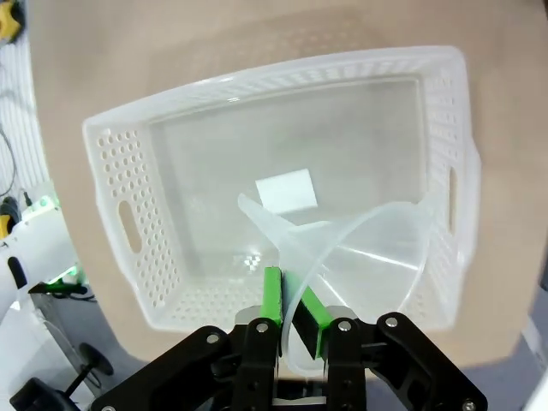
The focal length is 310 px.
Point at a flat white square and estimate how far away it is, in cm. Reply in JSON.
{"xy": [286, 189], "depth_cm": 28.2}
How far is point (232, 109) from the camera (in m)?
0.265
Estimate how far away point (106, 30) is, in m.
0.260
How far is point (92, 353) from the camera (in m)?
1.959
